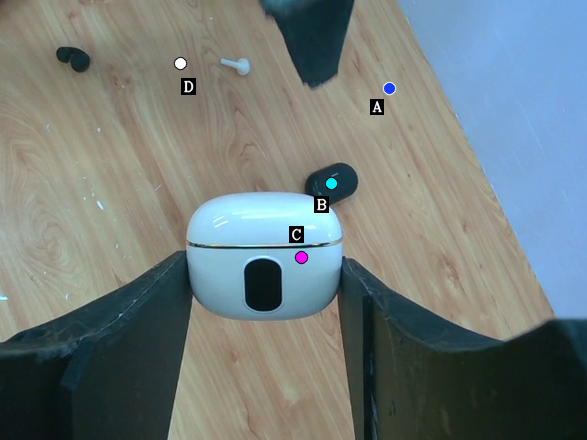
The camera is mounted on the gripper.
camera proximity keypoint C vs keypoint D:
keypoint C
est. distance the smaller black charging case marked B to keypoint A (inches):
8
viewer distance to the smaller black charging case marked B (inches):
16
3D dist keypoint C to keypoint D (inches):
13
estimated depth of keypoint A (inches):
21
